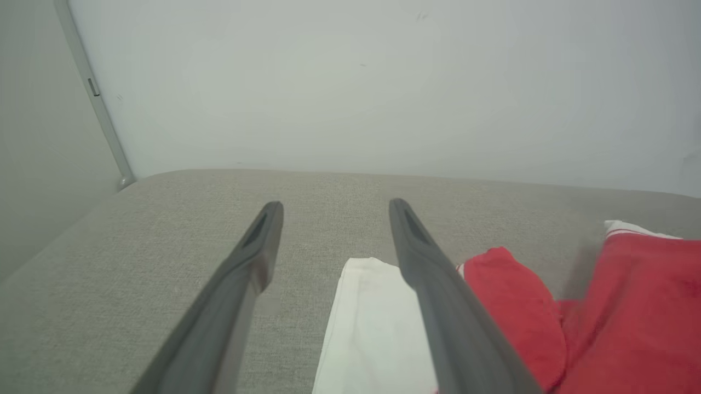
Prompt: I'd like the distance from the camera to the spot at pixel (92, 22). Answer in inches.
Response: 19.0 inches

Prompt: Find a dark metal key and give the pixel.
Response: No dark metal key in view, so I can't say.

